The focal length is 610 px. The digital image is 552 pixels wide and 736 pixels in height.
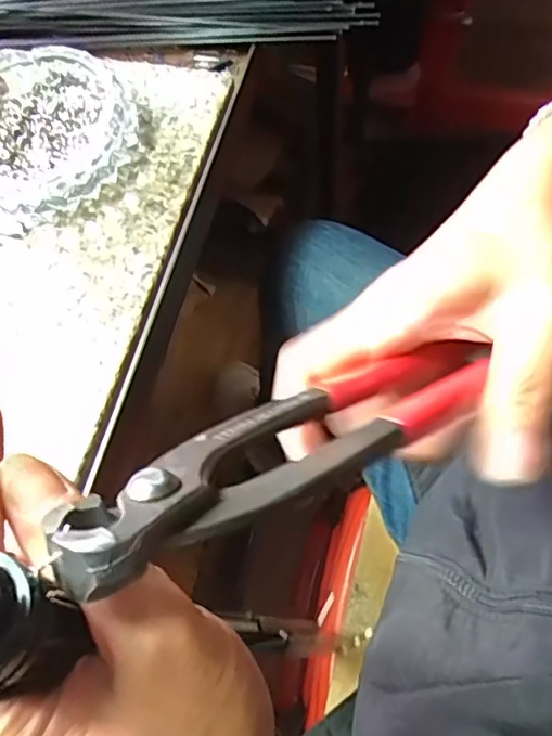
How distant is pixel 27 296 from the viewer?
1.189ft

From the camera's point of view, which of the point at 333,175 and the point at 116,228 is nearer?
the point at 116,228

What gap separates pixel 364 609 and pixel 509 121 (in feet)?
3.721

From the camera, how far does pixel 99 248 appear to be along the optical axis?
14.52 inches

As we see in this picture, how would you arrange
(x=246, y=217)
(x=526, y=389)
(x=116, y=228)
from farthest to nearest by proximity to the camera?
1. (x=246, y=217)
2. (x=116, y=228)
3. (x=526, y=389)

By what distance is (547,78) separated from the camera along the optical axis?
127.7 centimetres

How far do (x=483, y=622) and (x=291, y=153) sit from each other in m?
0.886

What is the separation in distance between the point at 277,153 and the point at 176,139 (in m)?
0.677

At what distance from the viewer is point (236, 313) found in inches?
45.80

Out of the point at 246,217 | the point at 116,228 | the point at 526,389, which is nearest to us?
the point at 526,389

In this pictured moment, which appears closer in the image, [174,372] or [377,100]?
[174,372]

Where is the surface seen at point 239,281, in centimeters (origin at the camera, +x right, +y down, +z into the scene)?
(-7.3, -17.1, 118.9)

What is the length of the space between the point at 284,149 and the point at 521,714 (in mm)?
954

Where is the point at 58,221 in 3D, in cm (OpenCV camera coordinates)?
(-13.8, -9.3, 37.9)

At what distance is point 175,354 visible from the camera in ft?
3.298

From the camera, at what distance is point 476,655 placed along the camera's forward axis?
28.9 cm

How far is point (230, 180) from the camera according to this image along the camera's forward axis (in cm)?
107.4

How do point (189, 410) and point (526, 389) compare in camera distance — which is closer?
point (526, 389)

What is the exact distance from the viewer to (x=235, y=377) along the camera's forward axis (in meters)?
1.007

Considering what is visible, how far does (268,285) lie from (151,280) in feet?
0.688

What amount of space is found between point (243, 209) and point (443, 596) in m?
0.882

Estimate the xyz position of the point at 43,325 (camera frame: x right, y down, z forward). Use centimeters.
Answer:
(-13.7, -2.5, 35.5)

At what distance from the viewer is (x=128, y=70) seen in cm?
42.5
